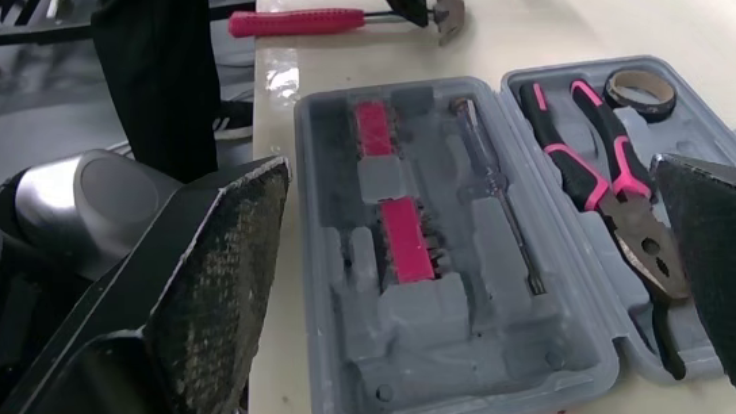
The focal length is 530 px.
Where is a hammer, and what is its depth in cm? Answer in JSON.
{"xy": [449, 8], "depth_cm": 40.7}
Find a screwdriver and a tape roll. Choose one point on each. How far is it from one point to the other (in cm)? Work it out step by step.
Screwdriver: pixel (482, 154), depth ≈ 29.6 cm
Tape roll: pixel (627, 80), depth ≈ 33.8 cm
Offset across the image ≈ 10.8 cm
Depth offset = 33.8 - 29.6 = 4.2 cm
Straight-line distance = √(offset across the image² + depth offset²) = √(10.8² + 4.2²) = 11.6 cm
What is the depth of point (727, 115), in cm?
33.6
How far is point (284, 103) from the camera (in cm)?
34.6
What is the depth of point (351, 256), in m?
0.247
